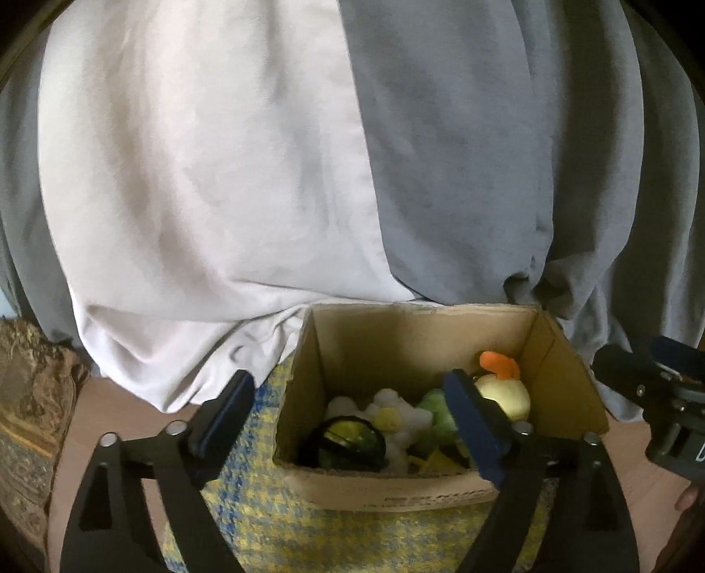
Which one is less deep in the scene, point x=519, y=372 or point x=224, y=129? Point x=224, y=129.
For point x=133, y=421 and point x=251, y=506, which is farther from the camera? Point x=133, y=421.
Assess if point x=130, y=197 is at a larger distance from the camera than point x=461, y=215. No.
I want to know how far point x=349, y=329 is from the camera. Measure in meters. Approx. 0.251 meters.
